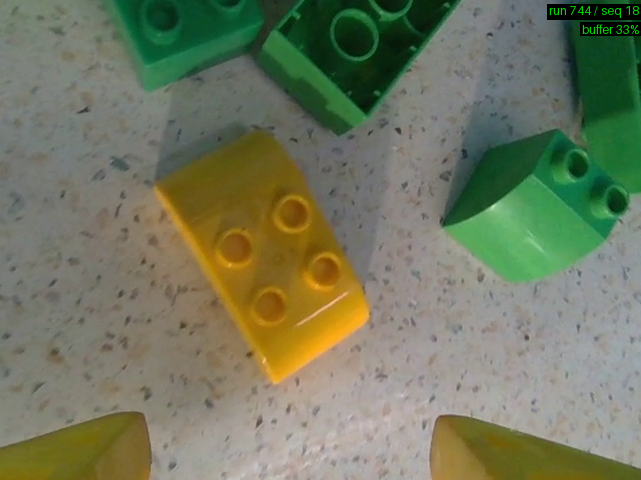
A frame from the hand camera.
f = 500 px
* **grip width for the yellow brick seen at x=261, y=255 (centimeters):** 3.3
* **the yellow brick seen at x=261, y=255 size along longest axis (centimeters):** 6.0
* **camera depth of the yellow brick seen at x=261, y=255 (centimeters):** 11.9
